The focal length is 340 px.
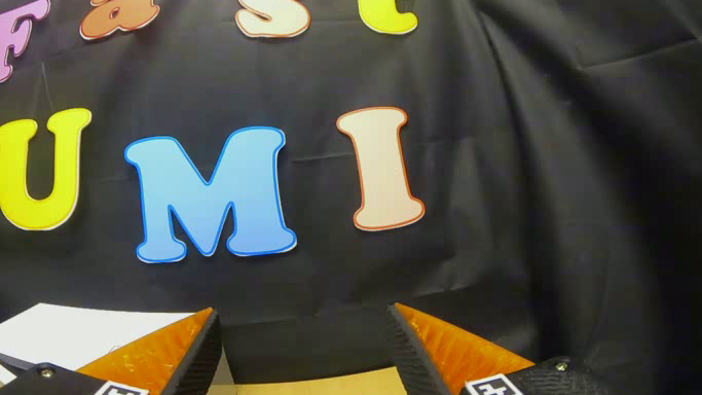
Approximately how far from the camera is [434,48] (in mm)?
784

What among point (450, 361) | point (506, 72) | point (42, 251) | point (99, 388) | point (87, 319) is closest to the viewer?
point (99, 388)

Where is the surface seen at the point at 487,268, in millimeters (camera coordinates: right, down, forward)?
(352, 207, 769)

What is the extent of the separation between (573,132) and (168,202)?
0.931 m

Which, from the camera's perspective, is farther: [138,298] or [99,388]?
[138,298]

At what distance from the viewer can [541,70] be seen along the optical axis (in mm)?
656

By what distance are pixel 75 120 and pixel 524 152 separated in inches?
41.93

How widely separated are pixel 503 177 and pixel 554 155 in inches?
5.93

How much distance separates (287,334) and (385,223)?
36.8cm

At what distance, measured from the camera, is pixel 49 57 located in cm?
48.9

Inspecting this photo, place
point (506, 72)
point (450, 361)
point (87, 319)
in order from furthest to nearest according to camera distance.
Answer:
point (506, 72), point (87, 319), point (450, 361)

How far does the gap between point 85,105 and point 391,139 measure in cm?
73.6

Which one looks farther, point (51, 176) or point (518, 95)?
point (518, 95)

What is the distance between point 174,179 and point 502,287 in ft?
2.750

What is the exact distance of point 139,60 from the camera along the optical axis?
0.584 m

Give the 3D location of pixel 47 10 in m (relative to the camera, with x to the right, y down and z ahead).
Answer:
(-0.833, -0.596, 0.463)

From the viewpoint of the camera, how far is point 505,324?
0.732m

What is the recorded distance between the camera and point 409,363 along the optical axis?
117mm

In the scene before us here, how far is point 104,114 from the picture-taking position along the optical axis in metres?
0.562

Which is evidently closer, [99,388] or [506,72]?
[99,388]

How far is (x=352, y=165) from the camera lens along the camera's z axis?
748mm

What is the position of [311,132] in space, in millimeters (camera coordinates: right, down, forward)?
(-86, -167, 726)

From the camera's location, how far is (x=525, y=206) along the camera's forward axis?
2.384 ft
